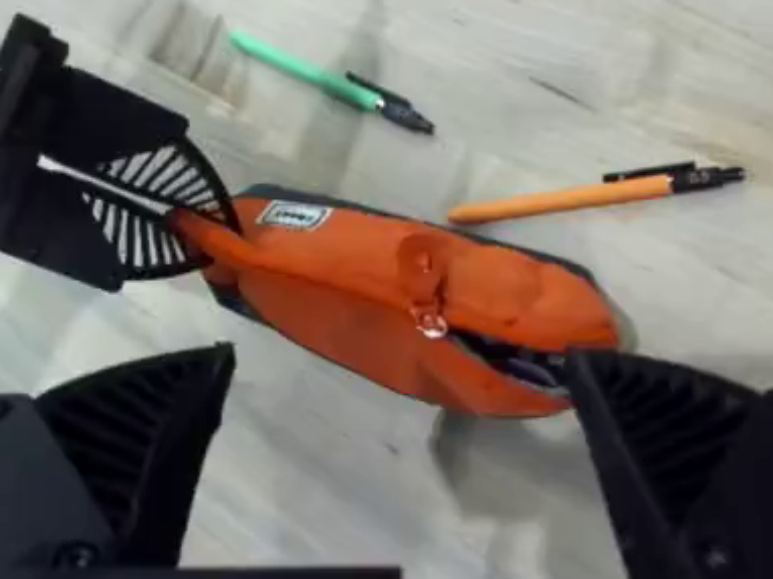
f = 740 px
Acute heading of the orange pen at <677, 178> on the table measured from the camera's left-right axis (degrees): 6
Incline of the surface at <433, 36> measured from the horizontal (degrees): 0
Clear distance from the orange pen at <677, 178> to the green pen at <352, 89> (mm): 46
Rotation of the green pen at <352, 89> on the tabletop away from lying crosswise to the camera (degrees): 29
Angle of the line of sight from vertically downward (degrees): 20
